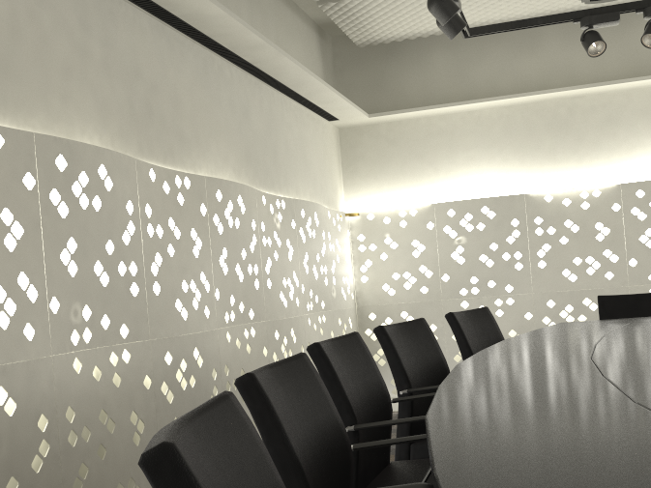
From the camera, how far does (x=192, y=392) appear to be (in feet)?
10.9

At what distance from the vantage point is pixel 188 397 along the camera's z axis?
3.28 metres

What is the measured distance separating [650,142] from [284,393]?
4592 millimetres

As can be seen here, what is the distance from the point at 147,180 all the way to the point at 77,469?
1115 millimetres

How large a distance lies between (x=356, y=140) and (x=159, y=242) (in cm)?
310

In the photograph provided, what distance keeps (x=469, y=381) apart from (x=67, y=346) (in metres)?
1.30

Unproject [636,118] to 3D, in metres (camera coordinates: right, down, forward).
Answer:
(2.00, -0.81, 5.57)

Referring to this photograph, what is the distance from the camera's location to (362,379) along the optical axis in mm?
2366

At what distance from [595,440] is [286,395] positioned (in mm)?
650

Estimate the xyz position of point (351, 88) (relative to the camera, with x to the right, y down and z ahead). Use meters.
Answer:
(0.18, -1.09, 6.12)

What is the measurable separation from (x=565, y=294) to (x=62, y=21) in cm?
373

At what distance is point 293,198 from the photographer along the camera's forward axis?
4.80 m

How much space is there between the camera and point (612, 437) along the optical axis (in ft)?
3.71

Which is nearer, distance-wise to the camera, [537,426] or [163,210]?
[537,426]

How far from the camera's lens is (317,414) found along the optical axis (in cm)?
171

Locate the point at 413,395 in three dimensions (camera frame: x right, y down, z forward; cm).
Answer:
(26, 44, 248)

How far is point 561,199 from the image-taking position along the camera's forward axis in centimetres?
556

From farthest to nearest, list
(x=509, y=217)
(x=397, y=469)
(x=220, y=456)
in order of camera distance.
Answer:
1. (x=509, y=217)
2. (x=397, y=469)
3. (x=220, y=456)

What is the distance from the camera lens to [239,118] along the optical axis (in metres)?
4.28

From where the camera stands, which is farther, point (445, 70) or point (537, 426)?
point (445, 70)

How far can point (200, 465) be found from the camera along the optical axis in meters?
0.88

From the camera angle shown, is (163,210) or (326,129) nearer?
(163,210)

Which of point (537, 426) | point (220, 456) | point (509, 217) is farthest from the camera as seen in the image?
point (509, 217)
